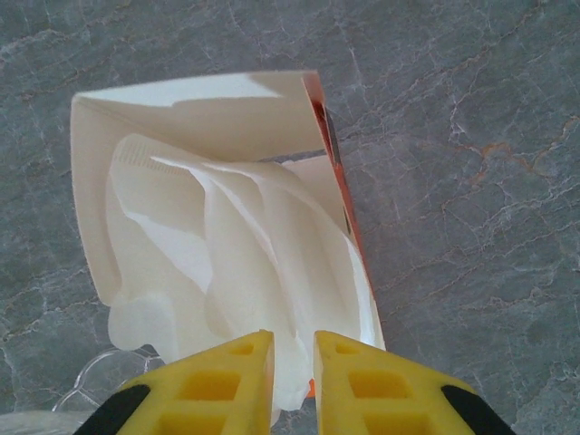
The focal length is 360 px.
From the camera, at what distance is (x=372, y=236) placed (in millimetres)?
198

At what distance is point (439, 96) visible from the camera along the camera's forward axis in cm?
19.8

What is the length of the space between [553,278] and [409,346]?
0.088 metres

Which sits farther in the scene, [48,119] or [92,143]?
[48,119]

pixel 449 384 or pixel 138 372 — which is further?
pixel 138 372

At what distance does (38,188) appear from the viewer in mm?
204

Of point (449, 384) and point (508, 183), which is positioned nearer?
point (449, 384)

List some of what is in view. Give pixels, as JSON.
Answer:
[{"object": "filter box", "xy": [182, 112]}, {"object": "coffee filter", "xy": [231, 246]}]

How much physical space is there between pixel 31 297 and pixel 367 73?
0.762 feet

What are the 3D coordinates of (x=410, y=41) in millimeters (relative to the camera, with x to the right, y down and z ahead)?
(66, -98, 199)

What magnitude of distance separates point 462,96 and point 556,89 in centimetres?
5.2

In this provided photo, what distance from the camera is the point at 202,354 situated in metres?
0.076

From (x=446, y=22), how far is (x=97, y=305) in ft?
0.841

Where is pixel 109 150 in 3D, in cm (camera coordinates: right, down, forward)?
(-4.6, -1.6, 8.7)

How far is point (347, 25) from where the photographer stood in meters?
0.200

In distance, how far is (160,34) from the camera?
20.3 centimetres

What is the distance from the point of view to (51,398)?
0.663 ft

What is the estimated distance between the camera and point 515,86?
0.197 meters
